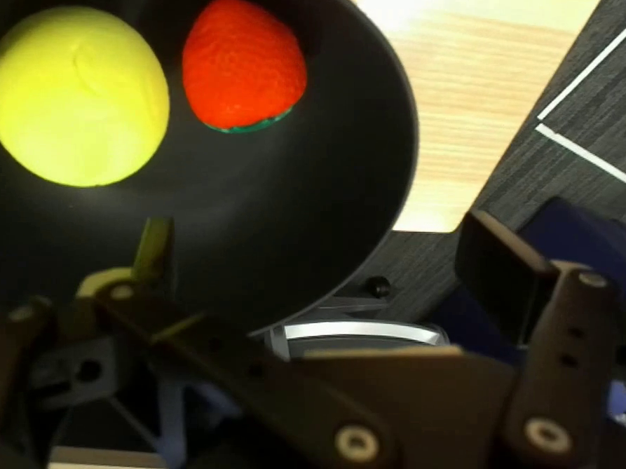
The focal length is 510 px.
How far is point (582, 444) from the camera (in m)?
0.067
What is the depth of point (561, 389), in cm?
7.6
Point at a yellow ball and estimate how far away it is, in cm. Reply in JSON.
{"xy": [78, 97], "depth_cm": 14.5}
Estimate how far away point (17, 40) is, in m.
0.148
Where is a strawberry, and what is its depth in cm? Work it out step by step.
Pixel: (242, 66)
Edges: (182, 79), (298, 40)
Size in the image = sqrt((298 - 182)^2 + (79 - 40)^2) = 122 px
Physical size: about 4.2 cm
Depth = focal length * physical size / size in the image = 510 * 4.2 / 122 = 17.6 cm
